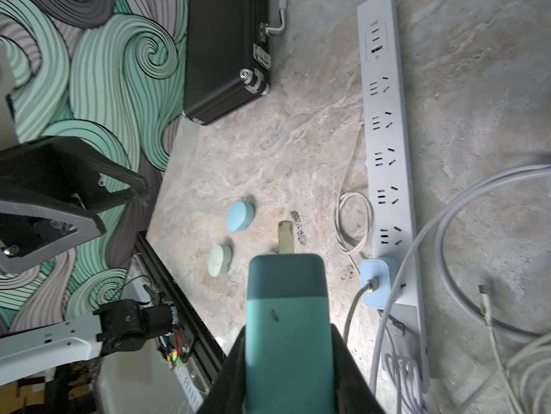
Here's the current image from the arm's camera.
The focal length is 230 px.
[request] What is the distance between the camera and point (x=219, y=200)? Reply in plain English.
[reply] The camera's distance to point (x=219, y=200) comes out to 50.7 cm.
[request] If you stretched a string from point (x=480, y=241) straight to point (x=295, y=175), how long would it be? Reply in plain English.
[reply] Taking depth into account, point (x=480, y=241) and point (x=295, y=175) are 24.9 cm apart.
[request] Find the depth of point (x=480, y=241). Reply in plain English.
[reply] In this image, the depth of point (x=480, y=241) is roughly 22.5 cm.
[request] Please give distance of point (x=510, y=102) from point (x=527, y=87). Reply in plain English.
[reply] As the crow flies, point (x=510, y=102) to point (x=527, y=87) is 1.6 cm.
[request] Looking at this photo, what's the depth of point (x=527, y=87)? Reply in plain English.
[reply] From the lens, point (x=527, y=87) is about 21.5 cm away.
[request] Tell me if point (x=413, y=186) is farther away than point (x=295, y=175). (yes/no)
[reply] No.
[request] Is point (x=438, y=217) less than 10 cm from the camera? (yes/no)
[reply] No.
